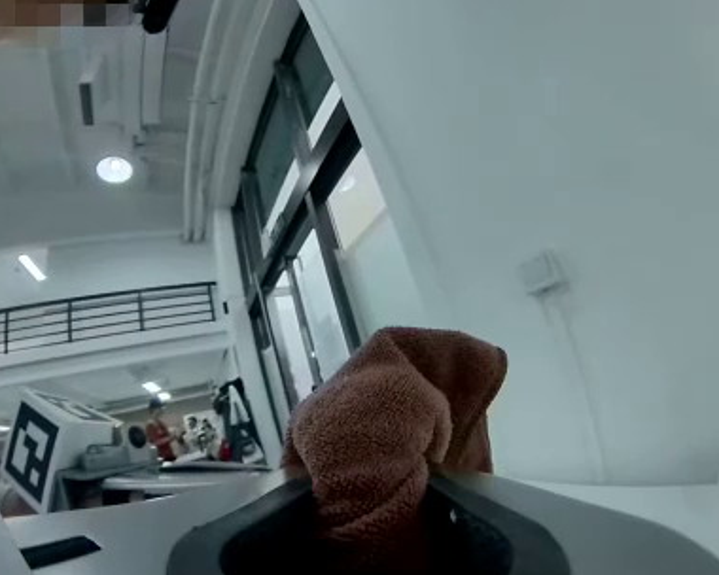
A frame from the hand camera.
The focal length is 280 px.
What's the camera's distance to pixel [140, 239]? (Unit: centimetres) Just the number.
462

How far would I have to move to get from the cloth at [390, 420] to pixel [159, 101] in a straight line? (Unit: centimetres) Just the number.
517

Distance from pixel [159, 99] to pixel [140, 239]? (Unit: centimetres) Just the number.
251

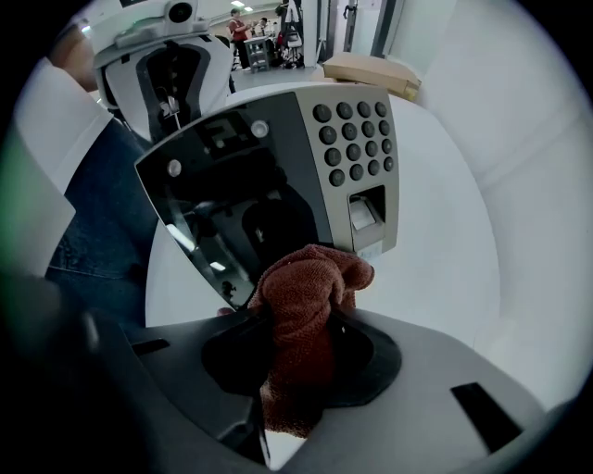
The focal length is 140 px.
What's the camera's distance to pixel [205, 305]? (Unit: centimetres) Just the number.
14

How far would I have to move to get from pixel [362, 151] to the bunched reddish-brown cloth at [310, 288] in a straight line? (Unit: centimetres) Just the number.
9

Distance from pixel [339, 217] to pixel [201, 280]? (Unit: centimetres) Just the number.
16

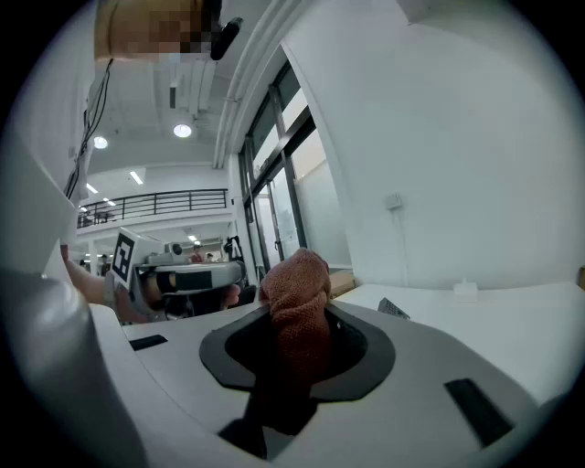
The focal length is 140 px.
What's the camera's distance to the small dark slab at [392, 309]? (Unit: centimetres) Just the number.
37

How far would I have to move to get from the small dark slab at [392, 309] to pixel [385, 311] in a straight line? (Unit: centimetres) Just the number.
3

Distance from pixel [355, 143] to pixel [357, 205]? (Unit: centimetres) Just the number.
43

